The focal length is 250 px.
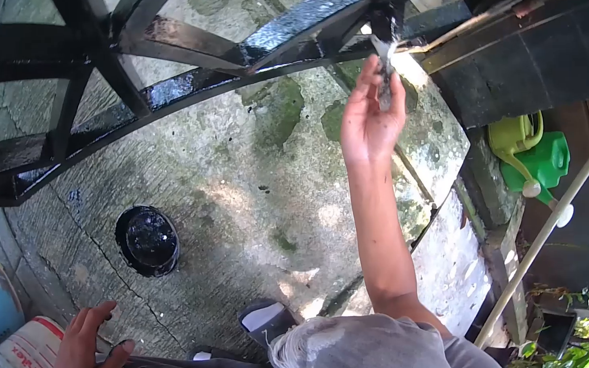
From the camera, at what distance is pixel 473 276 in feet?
2.61

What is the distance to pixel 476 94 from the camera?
0.48 meters

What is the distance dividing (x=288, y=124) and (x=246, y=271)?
318 millimetres

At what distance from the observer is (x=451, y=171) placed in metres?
0.55

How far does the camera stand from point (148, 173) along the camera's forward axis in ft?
1.50

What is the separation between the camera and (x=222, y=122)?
46.4 cm

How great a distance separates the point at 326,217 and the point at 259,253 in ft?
0.53

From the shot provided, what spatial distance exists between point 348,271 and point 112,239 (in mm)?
553

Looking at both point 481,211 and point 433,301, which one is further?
point 481,211

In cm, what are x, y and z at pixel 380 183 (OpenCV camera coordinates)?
(10.8, 0.0, 30.2)

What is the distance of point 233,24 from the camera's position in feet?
1.44

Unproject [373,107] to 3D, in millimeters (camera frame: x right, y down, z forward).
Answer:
(105, -104, 312)

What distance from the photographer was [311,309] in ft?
1.78

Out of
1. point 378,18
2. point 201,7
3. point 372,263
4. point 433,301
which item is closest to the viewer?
point 378,18

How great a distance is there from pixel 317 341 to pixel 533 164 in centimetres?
84.0

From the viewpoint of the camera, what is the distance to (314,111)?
478mm

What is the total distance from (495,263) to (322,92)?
1.00 meters

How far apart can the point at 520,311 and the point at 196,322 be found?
163.0 cm

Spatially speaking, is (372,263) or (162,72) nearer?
(372,263)

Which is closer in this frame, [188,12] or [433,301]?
[188,12]

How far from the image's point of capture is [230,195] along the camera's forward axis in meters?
0.48

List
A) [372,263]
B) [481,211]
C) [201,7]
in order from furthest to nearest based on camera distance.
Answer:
[481,211], [201,7], [372,263]

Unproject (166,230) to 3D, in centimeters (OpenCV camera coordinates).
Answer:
(-25.4, 9.0, 43.9)
